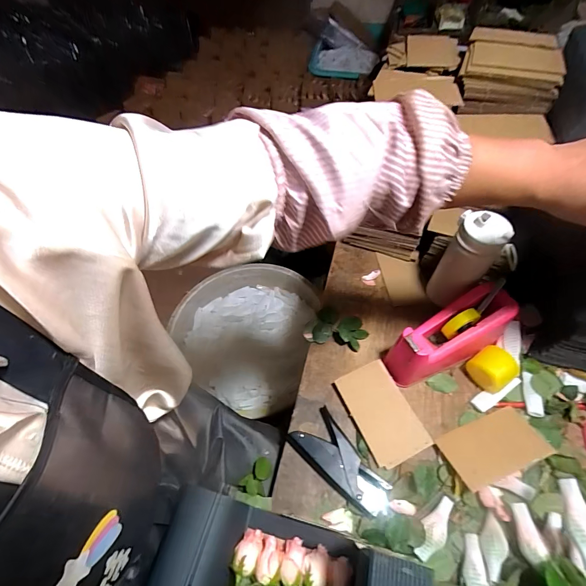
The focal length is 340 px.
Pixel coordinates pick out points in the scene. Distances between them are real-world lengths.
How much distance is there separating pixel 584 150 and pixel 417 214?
0.153 m

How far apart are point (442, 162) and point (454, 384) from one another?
0.401 m

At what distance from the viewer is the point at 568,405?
51.9 centimetres

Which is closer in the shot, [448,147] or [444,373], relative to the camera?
[448,147]

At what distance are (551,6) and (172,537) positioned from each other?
2.299 metres

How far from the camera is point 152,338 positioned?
0.280 meters

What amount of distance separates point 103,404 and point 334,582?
0.336m

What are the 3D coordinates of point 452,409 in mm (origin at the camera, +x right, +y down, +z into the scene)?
(251, 184, 533)

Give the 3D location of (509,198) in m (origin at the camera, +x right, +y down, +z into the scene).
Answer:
(0.193, -0.084, 0.302)

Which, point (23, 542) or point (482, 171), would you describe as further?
point (482, 171)

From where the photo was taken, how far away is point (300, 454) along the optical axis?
50.4cm

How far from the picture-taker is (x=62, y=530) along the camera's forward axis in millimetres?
208

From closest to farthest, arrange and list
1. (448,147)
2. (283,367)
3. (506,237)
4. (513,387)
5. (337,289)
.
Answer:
1. (448,147)
2. (506,237)
3. (513,387)
4. (337,289)
5. (283,367)

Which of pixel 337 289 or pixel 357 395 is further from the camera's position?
pixel 337 289

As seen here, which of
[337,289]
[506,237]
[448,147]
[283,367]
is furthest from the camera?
[283,367]

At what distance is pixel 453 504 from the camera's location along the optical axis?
0.454 metres

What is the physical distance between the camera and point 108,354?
0.248m

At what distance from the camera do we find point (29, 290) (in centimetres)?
17.9

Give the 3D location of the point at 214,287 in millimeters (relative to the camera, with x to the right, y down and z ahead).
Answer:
(-293, -19, 1263)

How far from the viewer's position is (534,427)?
1.658ft

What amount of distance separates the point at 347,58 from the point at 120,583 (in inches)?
88.00

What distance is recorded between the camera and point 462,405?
0.536 meters

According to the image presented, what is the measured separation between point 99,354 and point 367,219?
247 mm
